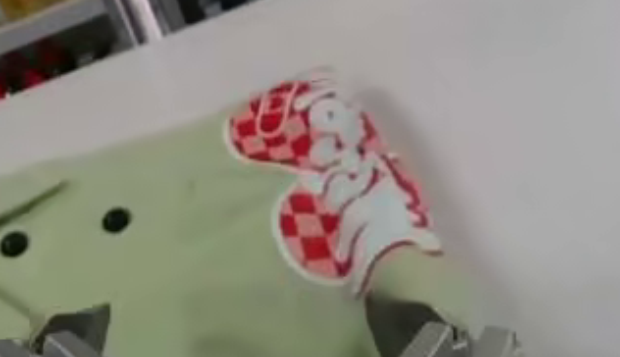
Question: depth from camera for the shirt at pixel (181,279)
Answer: 27.2 cm, roughly.

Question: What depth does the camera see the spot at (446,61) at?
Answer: I'd say 39.3 cm.

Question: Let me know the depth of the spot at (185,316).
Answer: Roughly 26.6 cm.

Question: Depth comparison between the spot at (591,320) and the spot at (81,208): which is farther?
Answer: The farther one is the spot at (81,208).

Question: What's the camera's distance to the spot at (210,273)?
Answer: I'd estimate 26.9 cm.

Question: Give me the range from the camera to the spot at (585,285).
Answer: I'd say 24.9 cm.

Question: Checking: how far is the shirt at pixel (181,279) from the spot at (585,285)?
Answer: Estimated: 15.5 cm.

